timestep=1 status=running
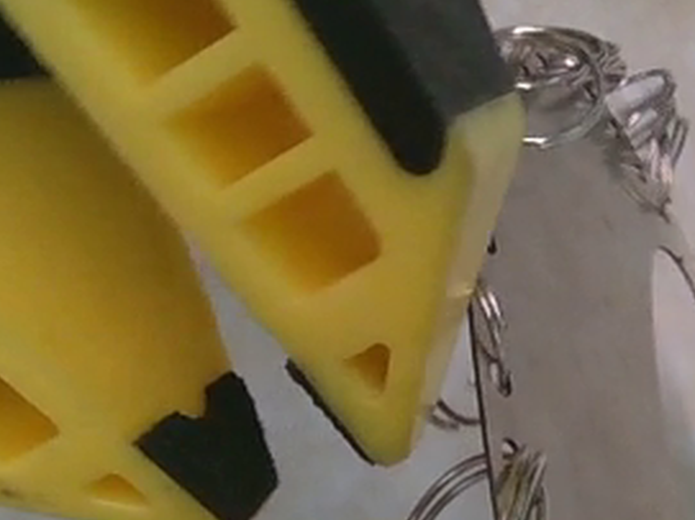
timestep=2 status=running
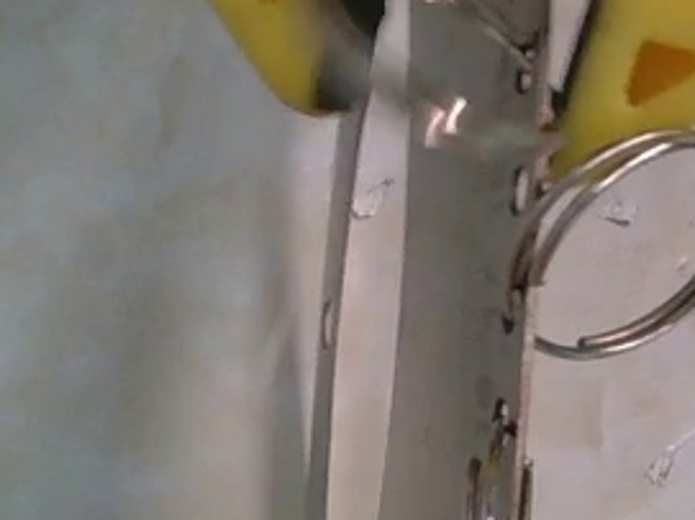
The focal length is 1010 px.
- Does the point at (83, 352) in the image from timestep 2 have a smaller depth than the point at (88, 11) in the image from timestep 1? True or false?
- false
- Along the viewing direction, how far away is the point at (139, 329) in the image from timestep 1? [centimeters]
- 11.4 cm
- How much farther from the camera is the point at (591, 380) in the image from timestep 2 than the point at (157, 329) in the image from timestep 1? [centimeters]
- 8.5 cm
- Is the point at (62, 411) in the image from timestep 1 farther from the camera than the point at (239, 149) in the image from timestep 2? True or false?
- false
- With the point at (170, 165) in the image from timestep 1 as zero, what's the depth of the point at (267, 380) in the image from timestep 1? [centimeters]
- 23.1 cm
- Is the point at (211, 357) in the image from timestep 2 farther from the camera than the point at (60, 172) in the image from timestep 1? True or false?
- true
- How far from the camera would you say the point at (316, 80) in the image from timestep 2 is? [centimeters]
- 8.8 cm
